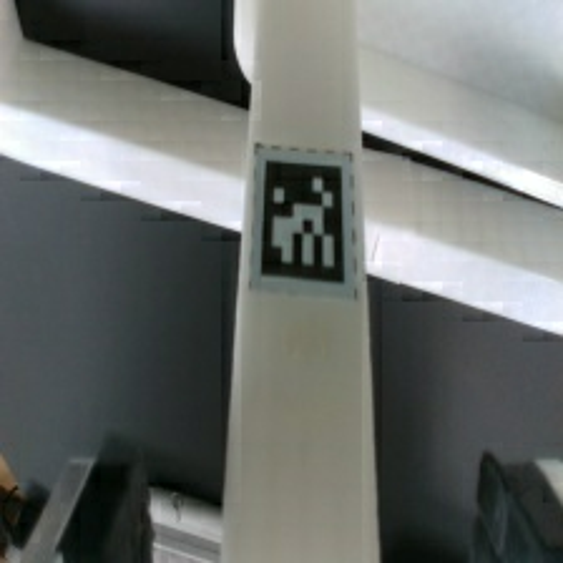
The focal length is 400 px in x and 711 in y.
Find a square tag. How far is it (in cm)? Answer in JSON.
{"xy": [302, 242], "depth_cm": 10.3}
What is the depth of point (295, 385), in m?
0.09
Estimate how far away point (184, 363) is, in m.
0.32
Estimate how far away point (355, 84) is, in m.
0.12
